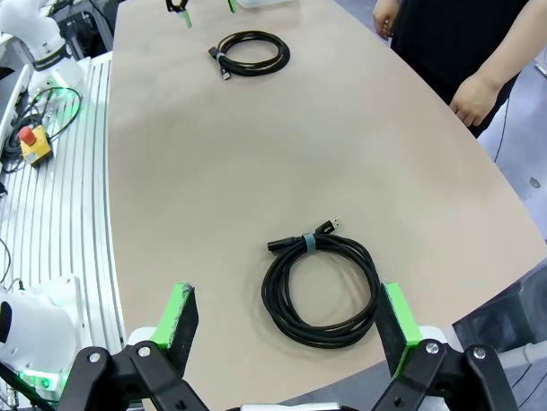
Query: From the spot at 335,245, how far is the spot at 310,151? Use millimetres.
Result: 160 millimetres
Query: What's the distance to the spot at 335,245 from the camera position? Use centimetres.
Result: 37.9 centimetres
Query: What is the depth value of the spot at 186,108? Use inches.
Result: 21.4 inches
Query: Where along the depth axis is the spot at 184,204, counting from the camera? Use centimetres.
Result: 43.8 centimetres
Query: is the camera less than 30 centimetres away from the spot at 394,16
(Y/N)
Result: N
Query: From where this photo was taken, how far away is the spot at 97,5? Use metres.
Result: 1.443 metres
